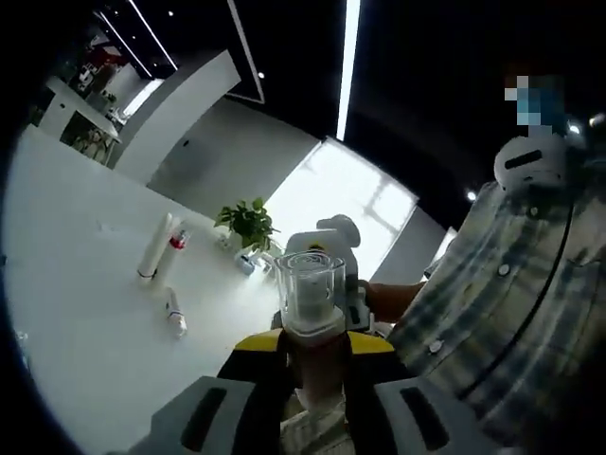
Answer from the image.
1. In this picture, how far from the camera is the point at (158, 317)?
around 28.3 cm
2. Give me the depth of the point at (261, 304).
around 76.4 cm
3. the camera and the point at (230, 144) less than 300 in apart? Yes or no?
yes
